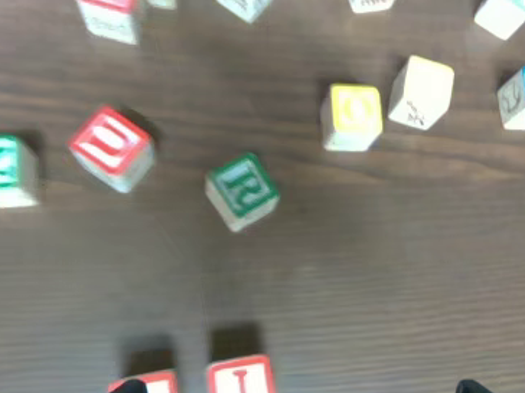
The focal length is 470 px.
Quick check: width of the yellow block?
approximately 3.8 centimeters
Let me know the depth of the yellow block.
approximately 27.8 centimeters
